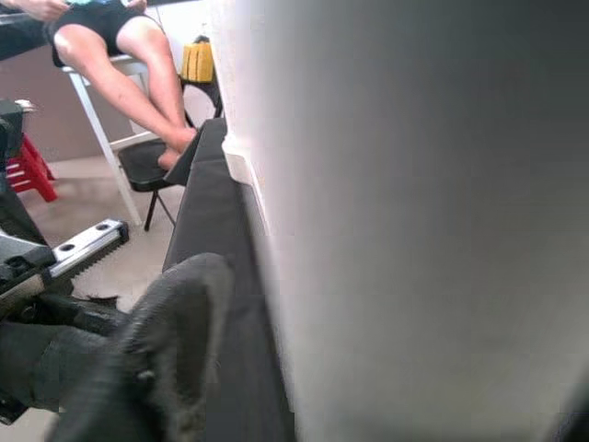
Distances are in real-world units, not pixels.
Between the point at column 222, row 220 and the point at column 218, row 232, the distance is 2 centimetres.
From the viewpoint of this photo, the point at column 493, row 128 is 9 centimetres away.
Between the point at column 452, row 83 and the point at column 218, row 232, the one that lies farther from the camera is the point at column 218, row 232.
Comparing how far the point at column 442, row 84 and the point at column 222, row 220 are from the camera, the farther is the point at column 222, row 220.
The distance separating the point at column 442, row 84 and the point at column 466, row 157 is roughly 2 centimetres.
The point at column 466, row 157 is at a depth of 9 centimetres.
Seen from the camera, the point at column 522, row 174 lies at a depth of 9 centimetres.
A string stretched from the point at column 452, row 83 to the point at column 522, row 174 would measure 3 centimetres.
